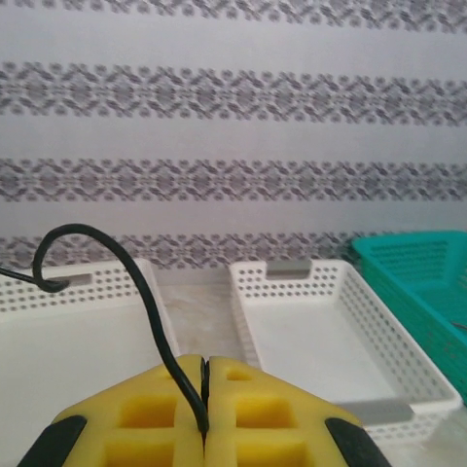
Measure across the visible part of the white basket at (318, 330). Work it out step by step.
Physical span ≈ 31.3 cm
Edge pixels: (255, 261), (407, 442)
Apparent span = √((407 − 255)² + (442 − 261)²) = 236 px
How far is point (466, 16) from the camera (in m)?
0.554
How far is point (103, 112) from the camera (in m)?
0.556
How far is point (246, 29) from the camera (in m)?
0.529
